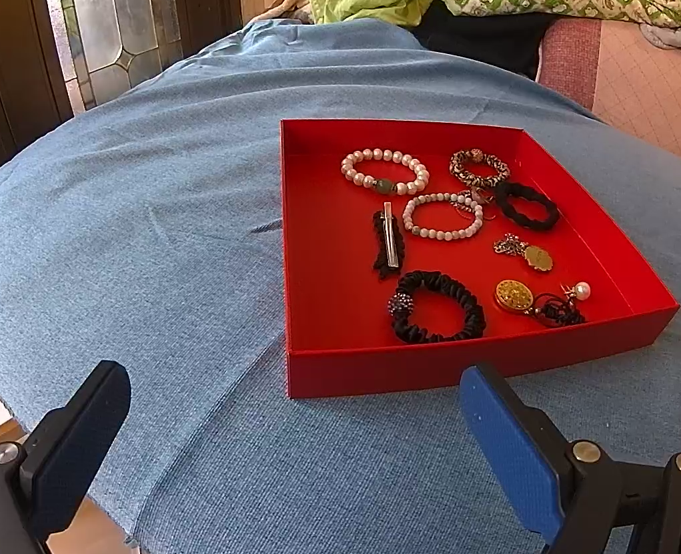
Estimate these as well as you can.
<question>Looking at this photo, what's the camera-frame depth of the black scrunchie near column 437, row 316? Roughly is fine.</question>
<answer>Somewhere near 9 inches.</answer>
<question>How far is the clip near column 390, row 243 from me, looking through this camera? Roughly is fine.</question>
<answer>Around 10 inches.</answer>
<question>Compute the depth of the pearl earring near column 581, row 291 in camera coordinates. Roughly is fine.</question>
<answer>9 inches from the camera.</answer>
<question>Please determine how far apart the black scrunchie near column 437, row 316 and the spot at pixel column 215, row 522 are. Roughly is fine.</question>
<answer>Somewhere around 6 inches.</answer>
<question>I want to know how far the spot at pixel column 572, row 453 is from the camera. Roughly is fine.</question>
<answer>It's 3 inches away.</answer>
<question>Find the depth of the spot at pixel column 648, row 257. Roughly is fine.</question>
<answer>Its depth is about 11 inches.</answer>
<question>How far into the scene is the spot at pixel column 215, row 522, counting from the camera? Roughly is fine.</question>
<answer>Its depth is about 6 inches.</answer>
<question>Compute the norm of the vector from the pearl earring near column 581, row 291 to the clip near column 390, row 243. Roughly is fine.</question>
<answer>~5 inches</answer>
